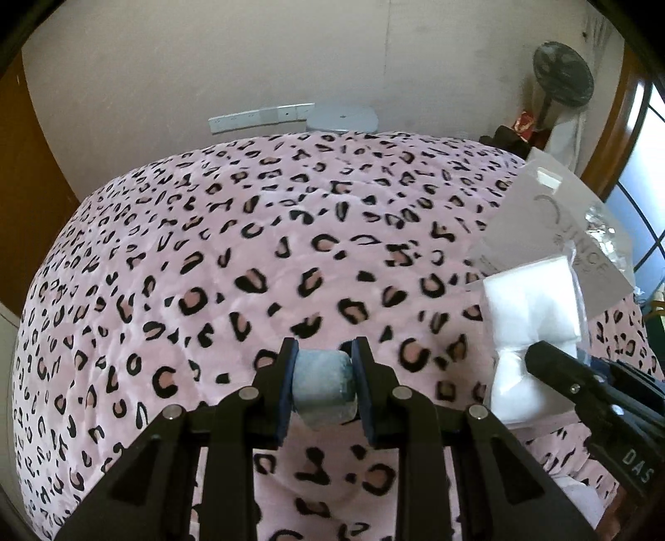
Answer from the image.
Q: Compute the depth difference, pixel (164,317) minus pixel (349,417). Tell me briefly.
A: Around 16.3 cm deeper.
Q: nearer the camera? pixel (269,355) or pixel (298,279)
Tell me briefly.
A: Pixel (269,355) is closer to the camera.
Q: How far does the camera sit from pixel (378,335)? Tell me briefly.
A: I'd say 26.6 cm.
Q: Tell me if pixel (388,298) is nearer to the camera than 70 cm. (Y/N)
A: Y
Q: Find the distance between pixel (361,323) and the camera. Tell me briefly.
A: The depth is 26.9 cm.
